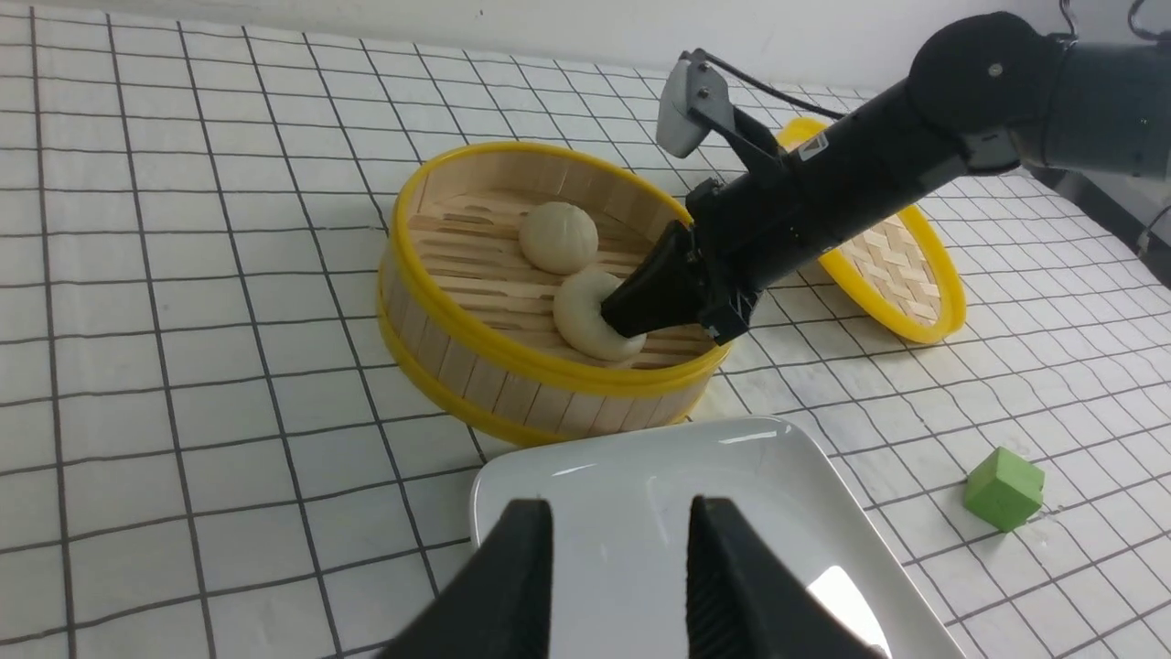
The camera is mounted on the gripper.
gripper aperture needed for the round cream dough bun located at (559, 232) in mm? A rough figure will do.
approx. 51 mm
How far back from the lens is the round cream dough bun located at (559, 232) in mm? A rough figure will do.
approx. 521 mm
